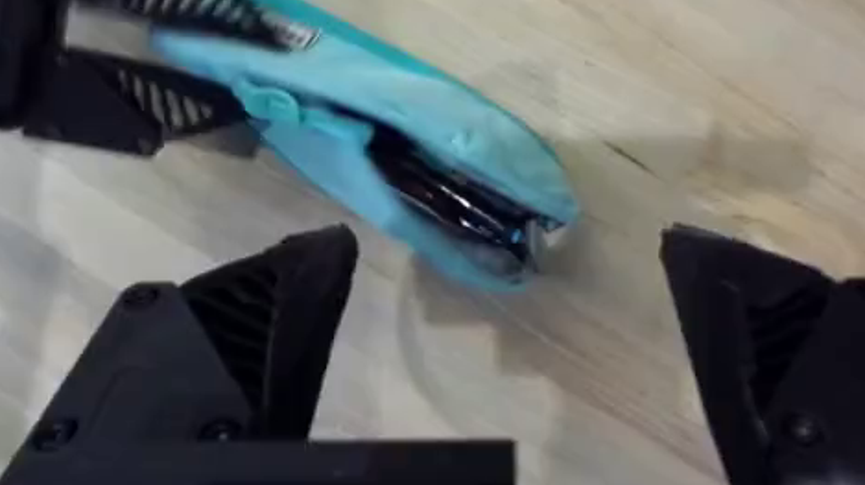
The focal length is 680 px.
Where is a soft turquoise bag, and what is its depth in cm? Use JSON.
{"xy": [321, 83], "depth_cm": 30.4}
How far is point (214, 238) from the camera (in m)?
0.406
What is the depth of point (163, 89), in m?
0.304
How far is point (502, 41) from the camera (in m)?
0.394
